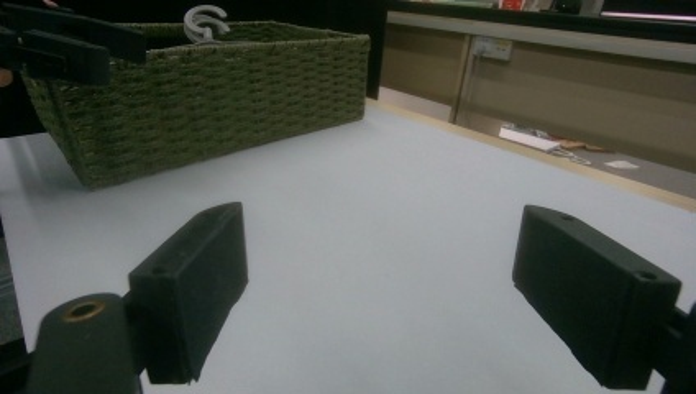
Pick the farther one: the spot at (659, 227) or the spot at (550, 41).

spot at (550, 41)

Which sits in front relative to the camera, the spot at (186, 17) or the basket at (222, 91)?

basket at (222, 91)

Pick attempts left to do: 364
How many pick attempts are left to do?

364 pick attempts

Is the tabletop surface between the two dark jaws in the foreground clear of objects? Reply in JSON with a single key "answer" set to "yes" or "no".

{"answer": "yes"}

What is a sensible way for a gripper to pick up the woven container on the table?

Grip its rim gently

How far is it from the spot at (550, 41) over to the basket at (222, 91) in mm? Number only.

1376

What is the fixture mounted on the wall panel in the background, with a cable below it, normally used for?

It is normally used for plugging in electrical devices.

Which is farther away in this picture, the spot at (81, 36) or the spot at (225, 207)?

spot at (81, 36)

